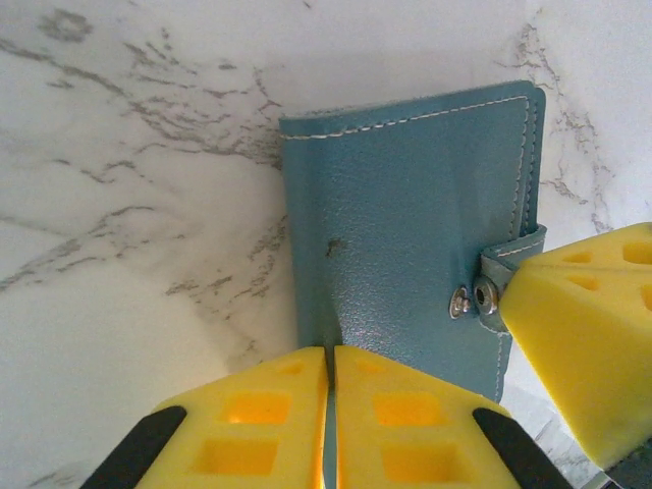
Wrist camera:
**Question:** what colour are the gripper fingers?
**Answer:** yellow

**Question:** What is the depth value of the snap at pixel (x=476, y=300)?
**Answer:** 4.3 inches.

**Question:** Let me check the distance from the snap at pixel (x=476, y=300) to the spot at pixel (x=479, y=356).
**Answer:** 1.0 inches.

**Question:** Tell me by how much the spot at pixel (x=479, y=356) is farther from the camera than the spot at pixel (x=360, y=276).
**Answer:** 1.5 inches.

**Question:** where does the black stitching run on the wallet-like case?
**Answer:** The stitching along the case's edges is whitish, not black.

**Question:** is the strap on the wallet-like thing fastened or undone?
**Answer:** It's undone, with the two metal snap halves sitting apart.

